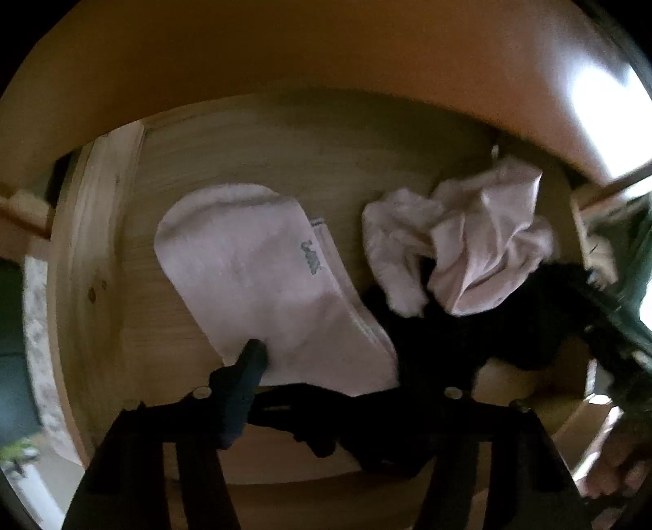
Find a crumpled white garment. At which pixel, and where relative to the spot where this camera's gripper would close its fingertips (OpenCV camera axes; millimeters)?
[481,245], offset (93, -55, -3)

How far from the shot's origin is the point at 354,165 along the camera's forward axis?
0.563ft

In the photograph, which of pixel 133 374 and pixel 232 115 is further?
pixel 232 115

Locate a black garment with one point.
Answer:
[448,338]

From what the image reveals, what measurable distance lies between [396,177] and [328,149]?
2.21 inches

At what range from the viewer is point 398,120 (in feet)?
0.56

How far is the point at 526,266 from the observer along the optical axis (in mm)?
125

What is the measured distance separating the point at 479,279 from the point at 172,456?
23.4cm

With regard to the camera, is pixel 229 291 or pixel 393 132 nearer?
pixel 229 291

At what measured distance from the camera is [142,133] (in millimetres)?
121

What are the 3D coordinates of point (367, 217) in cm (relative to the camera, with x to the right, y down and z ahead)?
(2.8, -4.0, 15.9)

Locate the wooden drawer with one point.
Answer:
(94, 228)

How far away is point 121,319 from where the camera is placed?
0.12m

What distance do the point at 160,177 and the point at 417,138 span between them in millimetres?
209

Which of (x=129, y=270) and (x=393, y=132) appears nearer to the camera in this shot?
(x=129, y=270)

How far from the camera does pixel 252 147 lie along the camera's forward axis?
6.30 inches

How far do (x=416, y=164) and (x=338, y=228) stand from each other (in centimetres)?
9.2

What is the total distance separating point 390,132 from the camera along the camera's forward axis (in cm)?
17.5

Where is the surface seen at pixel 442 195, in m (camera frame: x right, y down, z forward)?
(0.089, -0.064, 0.168)

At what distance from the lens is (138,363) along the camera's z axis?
12.4 cm
